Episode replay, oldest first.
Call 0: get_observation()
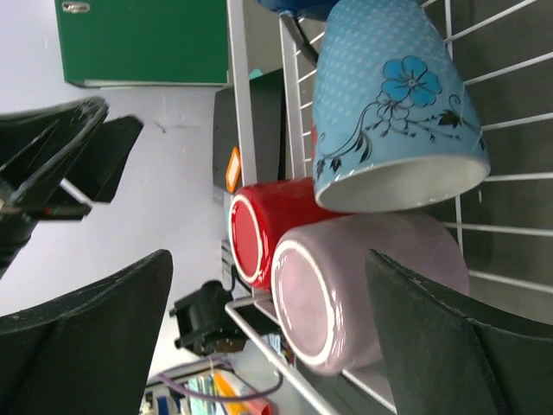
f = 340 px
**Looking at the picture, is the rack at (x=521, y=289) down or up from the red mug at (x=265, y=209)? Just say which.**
down

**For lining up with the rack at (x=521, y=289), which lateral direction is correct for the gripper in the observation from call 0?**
right

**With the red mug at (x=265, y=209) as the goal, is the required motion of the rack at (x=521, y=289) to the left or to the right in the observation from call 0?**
left

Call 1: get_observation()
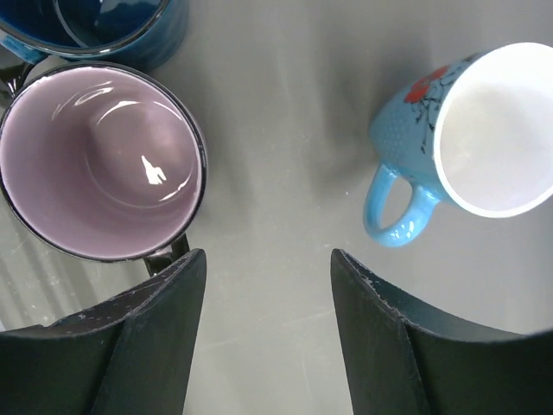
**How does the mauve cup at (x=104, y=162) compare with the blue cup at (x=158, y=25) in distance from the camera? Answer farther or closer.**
farther

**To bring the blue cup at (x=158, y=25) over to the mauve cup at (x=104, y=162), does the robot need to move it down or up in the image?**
down

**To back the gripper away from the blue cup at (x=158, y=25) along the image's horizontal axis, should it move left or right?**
right

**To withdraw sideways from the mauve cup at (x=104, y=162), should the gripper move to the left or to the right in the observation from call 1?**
right

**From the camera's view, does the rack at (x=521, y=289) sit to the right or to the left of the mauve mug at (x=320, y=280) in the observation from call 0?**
right

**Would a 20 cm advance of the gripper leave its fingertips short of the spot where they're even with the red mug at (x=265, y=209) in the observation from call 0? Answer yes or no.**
no

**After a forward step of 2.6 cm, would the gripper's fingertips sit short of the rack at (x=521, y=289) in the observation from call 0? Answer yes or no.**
no

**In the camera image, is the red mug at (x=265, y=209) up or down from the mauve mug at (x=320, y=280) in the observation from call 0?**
up

